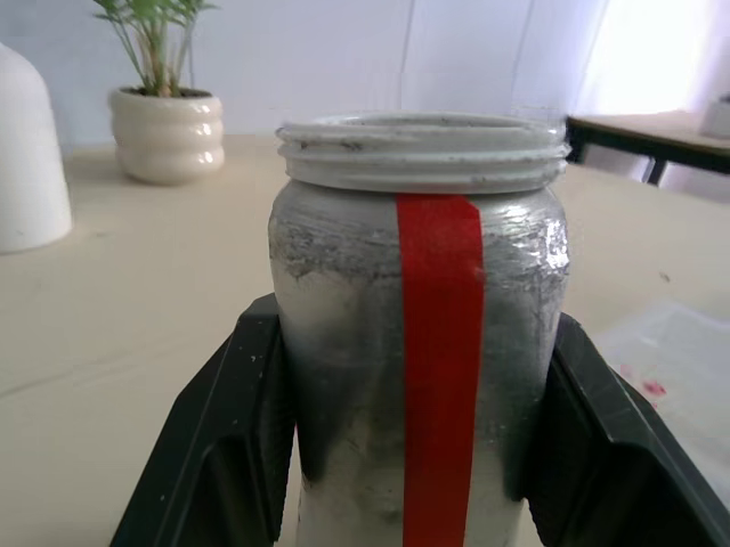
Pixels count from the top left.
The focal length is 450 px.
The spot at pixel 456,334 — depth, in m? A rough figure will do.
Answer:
0.06 metres
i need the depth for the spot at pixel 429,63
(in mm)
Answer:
773 millimetres
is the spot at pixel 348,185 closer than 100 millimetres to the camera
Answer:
yes
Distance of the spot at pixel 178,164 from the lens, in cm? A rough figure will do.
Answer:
41 centimetres
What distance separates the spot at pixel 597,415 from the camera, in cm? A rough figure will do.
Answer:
6 centimetres
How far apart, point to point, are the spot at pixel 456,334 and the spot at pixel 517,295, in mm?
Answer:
10 millimetres
